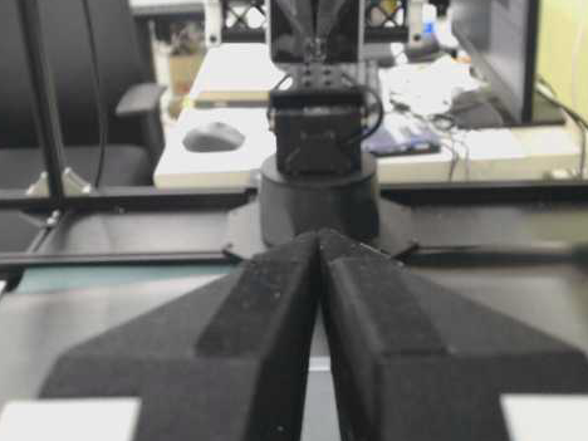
| camera depth of the computer mouse at (212, 137) | 116.3 cm |
| distance camera to the dark monitor at (498, 0) | 114.0 cm |
| the white desk at (519, 143) vs pixel (439, 381) nearer | Pixel (439, 381) |
| camera proximity pixel (503, 74) vs pixel (143, 363) | Pixel (143, 363) |
| measured depth of pixel (283, 333) | 10.2 cm |
| spatial distance the dark monitor at (498, 0) to pixel (466, 304) | 111.5 cm |
| pixel (466, 304) camera distance | 10.4 cm |
| est. distance the computer mouse at (212, 137) to pixel (143, 363) | 109.0 cm |
